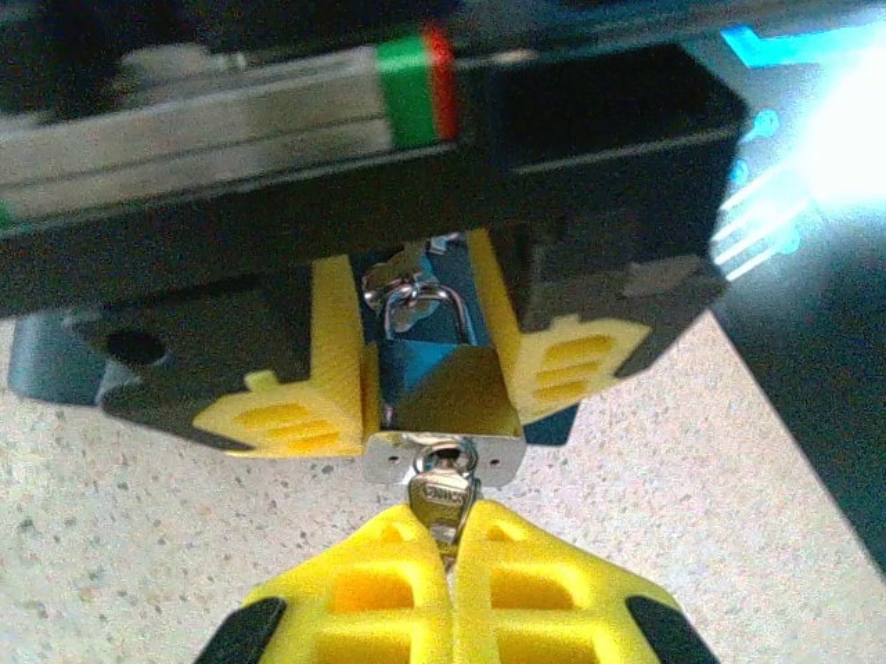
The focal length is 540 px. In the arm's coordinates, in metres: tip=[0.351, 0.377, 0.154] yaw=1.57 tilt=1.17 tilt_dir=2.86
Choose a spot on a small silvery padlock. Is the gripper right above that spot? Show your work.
Small silvery padlock: pixel (443, 401)
Going straight down, the gripper lands at: (237, 633)
Gap right in the picture ≈ -0.005 m (measured parallel to the ground, though from here the point appears right of the landing spot)
Gap up in the picture ≈ 0.023 m
Picture right, in the arm's axes = (cos(yaw), sin(yaw)) = (cos(1.57), sin(1.57)) = (0.001, 1.000)
Picture up, in the arm's axes = (-sin(yaw), cos(yaw)) = (-1.000, 0.001)
Move = gap right × picture right + gap up × picture up = -0.005 × (0.001, 1.000) + 0.023 × (-1.000, 0.001) = (-0.023, -0.005) m
New position = tip + move = (0.351, 0.377) + (-0.023, -0.005) = (0.328, 0.372) m
Length of the move = √((-0.023)² + (-0.005)²) = 0.024 m
Lined up (within 0.02 m)? 0.024 ≥ 0.02, so no
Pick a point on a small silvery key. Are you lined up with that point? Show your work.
Small silvery key: pixel (446, 495)
Going straight down, the gripper lands at: (237, 633)
Gap right in the picture ≈ 0.000 m
Gap up in the picture ≈ 0.008 m
Picture right, in the arm's axes = (cos(yaw), sin(yaw)) = (cos(1.57), sin(1.57)) = (0.001, 1.000)
Picture up, in the arm's axes = (-sin(yaw), cos(yaw)) = (-1.000, 0.001)
Move = gap right × picture right + gap up × picture up = 0.000 × (0.001, 1.000) + 0.008 × (-1.000, 0.001) = (-0.008, 0.000) m
New position = tip + move = (0.351, 0.377) + (-0.008, 0.000) = (0.343, 0.377) m
Length of the move = √((-0.008)² + 0.000²) = 0.008 m
Lined up (within 0.02 m)? 0.008 < 0.02, so yes
